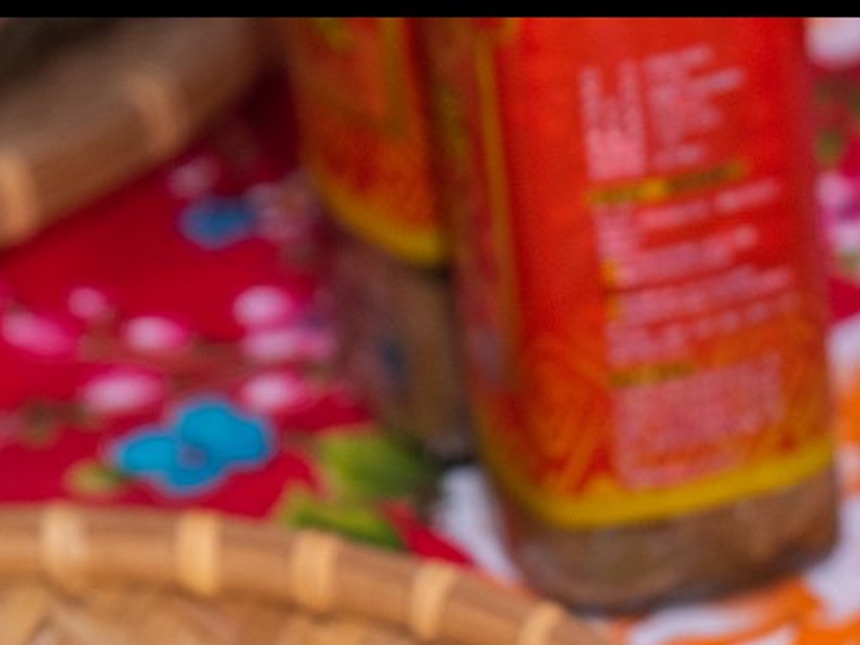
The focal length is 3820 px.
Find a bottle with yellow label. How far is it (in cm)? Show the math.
Pixel: (640, 295)
Opposite edges: (596, 16), (689, 598)
Size in the image = √((689 − 596)² + (598 − 16)²) = 589 px
Real size ≈ 14.1 cm
Depth = focal length × real size ÷ size in the image = 3820 × 14.1 ÷ 589 = 91.4 cm
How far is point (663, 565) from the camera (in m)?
0.966
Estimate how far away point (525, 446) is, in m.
0.935
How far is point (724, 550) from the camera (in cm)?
97.3
